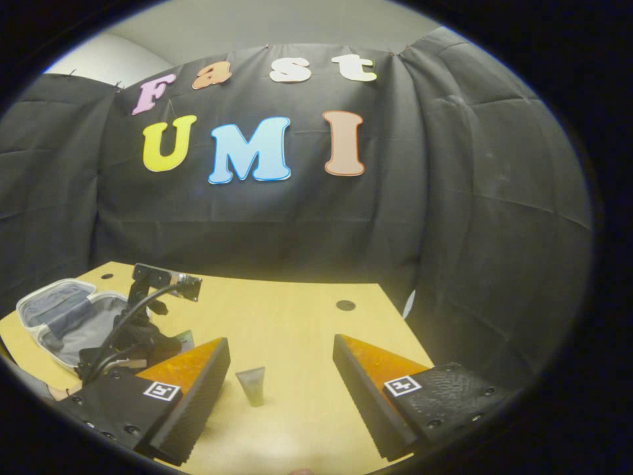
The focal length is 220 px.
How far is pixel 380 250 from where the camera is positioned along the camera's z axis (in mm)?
824

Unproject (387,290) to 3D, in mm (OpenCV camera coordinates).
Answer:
(312, 252, 849)

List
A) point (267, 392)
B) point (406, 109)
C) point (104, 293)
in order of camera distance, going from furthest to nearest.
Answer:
1. point (406, 109)
2. point (104, 293)
3. point (267, 392)

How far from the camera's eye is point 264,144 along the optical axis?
761 mm

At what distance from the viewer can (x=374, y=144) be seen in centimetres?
77.2

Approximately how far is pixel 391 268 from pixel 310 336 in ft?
1.747

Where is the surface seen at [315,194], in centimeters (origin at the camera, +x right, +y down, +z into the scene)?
(0.0, -18.8, 80.0)

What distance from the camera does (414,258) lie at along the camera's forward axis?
0.819m

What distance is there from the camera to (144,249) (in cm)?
77.1

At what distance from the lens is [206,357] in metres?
0.099

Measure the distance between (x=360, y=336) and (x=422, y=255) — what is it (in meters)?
0.522

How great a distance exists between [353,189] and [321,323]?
1.867ft

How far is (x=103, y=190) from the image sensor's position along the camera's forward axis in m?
0.705

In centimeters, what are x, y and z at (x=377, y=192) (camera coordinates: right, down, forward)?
(24.8, -20.2, 80.2)

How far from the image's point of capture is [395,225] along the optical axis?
800mm

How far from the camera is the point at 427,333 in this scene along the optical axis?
0.678 m

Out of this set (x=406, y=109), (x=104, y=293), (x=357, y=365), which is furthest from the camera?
(x=406, y=109)

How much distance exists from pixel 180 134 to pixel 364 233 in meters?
0.976

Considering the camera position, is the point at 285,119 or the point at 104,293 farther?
the point at 285,119

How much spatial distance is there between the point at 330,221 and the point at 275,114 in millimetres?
570

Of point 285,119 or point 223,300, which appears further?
point 285,119

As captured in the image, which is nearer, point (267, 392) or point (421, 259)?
point (267, 392)

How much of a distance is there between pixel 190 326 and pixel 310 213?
603 mm
